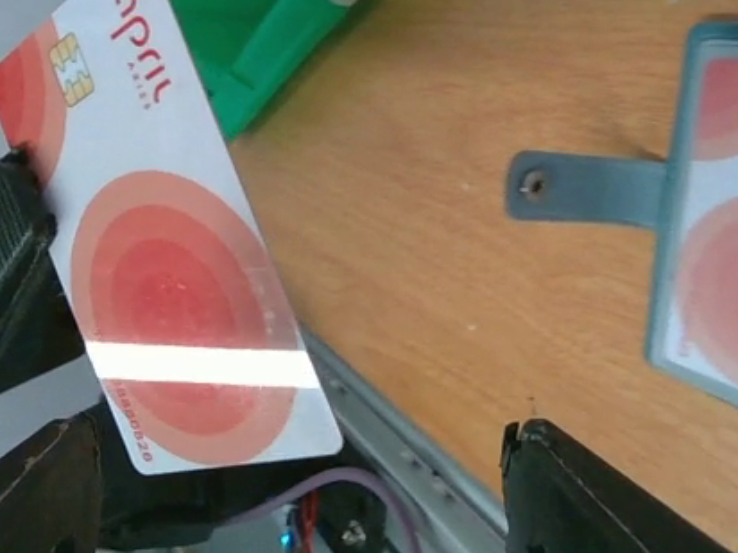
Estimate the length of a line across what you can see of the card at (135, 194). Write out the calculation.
True size ≈ 8.5 cm
Opposite edges: (61, 6), (242, 464)
Size in pixels = √((242 - 61)² + (464 - 6)²) = 492 px
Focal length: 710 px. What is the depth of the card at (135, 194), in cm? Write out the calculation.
Distance = focal length · true size / size in pixels = 710 · 8.5 / 492 = 12.3 cm
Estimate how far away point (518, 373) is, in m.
0.278
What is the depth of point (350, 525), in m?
0.393
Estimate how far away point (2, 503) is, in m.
0.069
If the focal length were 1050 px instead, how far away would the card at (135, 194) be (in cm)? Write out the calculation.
Distance = focal length · true size / size in pixels = 1050 · 8.5 / 492 = 18.1 cm
